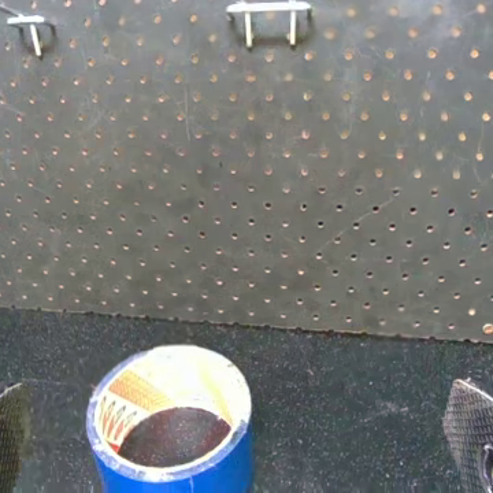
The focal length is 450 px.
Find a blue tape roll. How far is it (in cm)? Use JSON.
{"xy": [218, 471], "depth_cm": 20.9}
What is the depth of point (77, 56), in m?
0.316
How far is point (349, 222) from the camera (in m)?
0.321
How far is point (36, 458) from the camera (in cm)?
26.9
